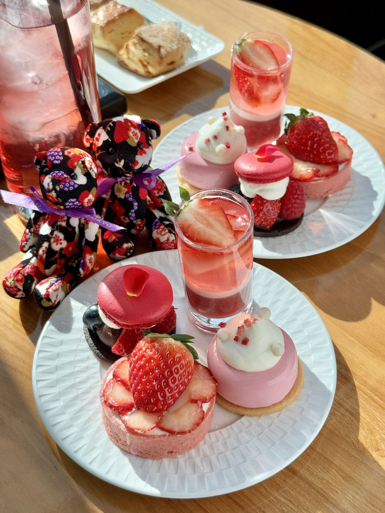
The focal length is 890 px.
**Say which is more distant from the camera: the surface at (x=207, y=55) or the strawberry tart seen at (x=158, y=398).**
the surface at (x=207, y=55)

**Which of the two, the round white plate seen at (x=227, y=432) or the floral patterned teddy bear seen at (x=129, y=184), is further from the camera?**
the floral patterned teddy bear

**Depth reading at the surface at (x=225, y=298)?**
603 mm

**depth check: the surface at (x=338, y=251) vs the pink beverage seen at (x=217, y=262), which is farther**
the surface at (x=338, y=251)

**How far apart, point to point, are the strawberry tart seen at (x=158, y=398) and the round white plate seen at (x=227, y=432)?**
61 mm

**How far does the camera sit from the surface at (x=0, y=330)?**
639 mm

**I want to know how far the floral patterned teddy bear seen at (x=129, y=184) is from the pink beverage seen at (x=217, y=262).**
113 mm

